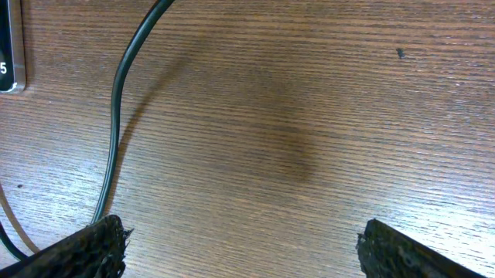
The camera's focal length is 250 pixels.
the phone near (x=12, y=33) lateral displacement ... 0.146 m to the left.
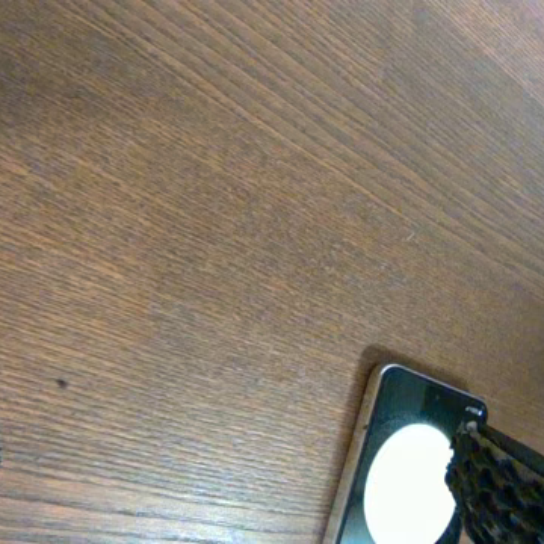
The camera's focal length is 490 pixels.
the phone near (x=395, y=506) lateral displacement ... 0.070 m to the right.
